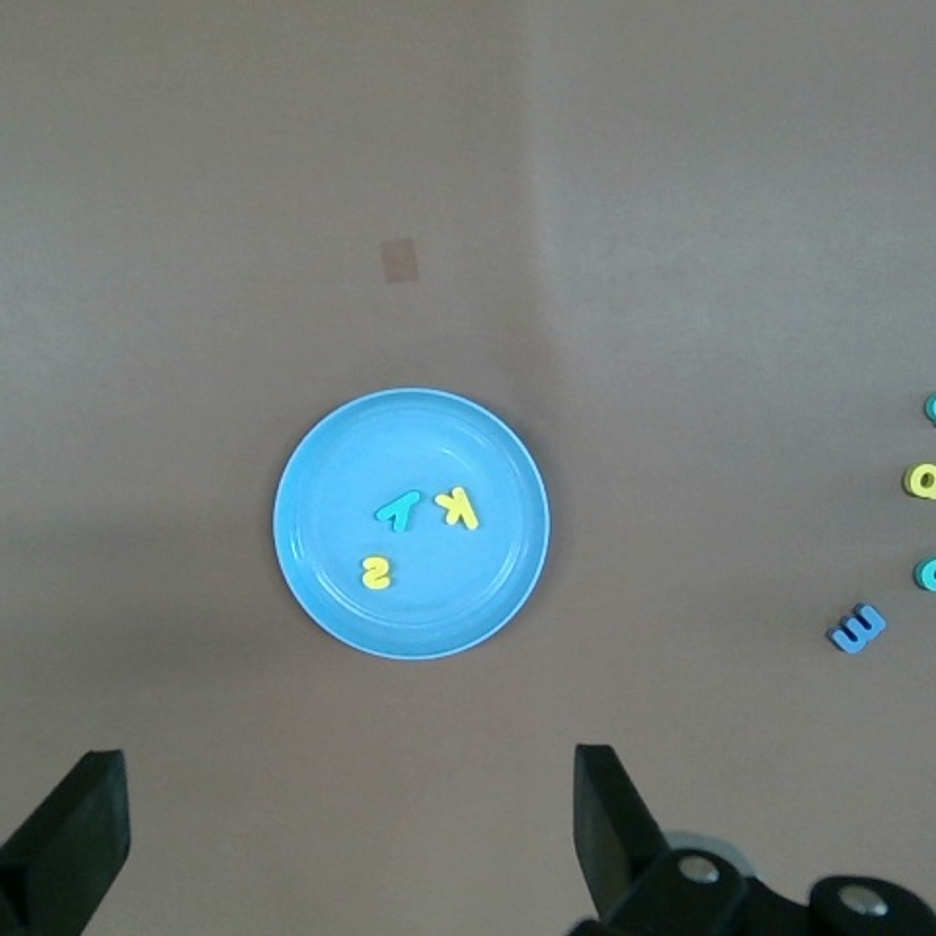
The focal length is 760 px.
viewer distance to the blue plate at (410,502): 56 centimetres
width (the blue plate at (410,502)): 20 centimetres
